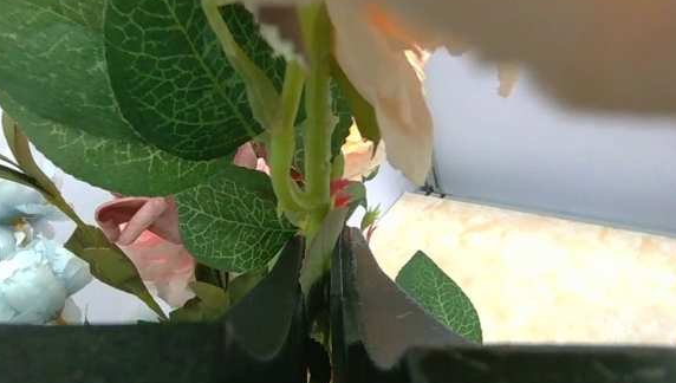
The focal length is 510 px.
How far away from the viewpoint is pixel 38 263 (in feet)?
0.86

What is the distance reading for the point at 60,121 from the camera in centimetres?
11.0

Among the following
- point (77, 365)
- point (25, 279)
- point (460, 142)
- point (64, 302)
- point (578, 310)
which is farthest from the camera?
point (460, 142)

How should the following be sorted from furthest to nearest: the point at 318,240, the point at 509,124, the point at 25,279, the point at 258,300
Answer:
the point at 509,124 → the point at 25,279 → the point at 318,240 → the point at 258,300

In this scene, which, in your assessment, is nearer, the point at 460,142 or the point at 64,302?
the point at 64,302

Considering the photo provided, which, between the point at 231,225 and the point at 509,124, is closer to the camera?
the point at 231,225

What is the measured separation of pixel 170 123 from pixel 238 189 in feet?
0.09

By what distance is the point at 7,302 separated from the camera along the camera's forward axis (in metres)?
0.25

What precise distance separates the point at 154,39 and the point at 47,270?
20.7cm

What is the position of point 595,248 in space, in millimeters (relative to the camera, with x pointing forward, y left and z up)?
(685, -342, -76)

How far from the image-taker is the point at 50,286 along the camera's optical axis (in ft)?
0.85

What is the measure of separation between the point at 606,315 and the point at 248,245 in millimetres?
581

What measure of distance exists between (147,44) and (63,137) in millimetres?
30

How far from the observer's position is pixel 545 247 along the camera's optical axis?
0.71 metres

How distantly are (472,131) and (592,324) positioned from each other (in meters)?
0.36

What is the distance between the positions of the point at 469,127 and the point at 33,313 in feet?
2.32

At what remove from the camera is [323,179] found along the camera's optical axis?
0.12 metres

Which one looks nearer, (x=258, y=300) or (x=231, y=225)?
(x=258, y=300)

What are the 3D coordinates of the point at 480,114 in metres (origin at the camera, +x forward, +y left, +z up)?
(0.808, -0.225, 0.123)

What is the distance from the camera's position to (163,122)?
11.3cm

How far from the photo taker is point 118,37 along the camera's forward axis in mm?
102

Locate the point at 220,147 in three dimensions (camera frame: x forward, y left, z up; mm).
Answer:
(121, 28, 11)

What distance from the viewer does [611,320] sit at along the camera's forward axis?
589 millimetres
